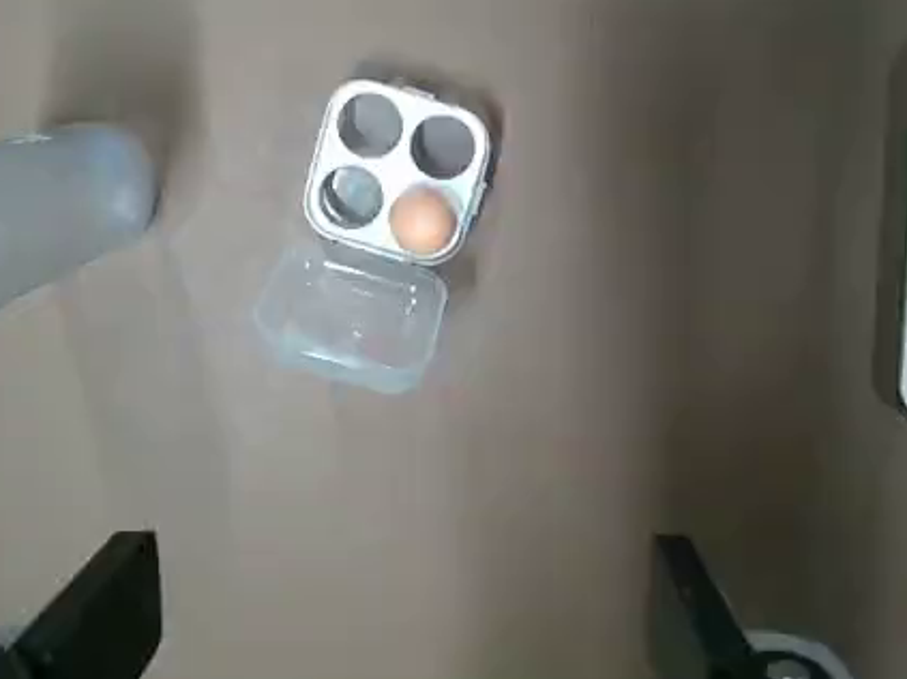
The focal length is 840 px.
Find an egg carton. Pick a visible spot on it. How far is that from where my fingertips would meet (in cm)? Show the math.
Where the fingertips would meet: at (410, 547), depth ≈ 15.6 cm
Egg carton: at (391, 138), depth ≈ 52.9 cm
Forward = object depth − fingertip depth = 52.9 − 15.6 = 37.3 cm
Right of the fingertips ≈ -3.2 cm
Down from the fingertips ≈ -13.9 cm
Total distance = √(forward² + right² + down²) = √(37.3² + (-3.2)² + (-13.9)²) = 39.9 cm
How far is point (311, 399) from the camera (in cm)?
59.0
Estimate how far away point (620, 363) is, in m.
0.578
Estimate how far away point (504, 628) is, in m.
0.628
